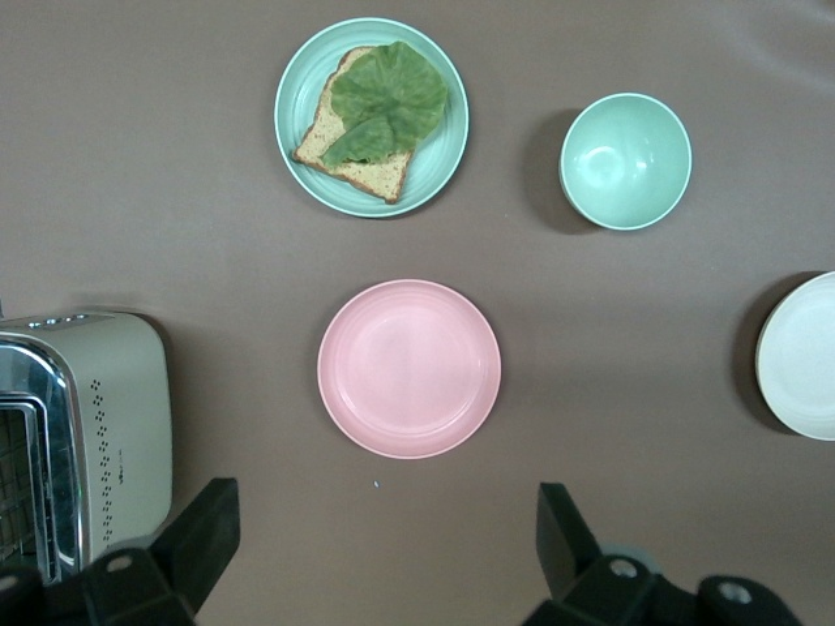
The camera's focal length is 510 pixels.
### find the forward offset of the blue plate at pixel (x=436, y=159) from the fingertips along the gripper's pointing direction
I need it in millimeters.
Approx. 395mm.

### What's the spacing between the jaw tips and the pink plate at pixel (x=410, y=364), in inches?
Approx. 16.0in.

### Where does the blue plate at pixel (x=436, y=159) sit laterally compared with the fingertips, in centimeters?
2.5cm right.

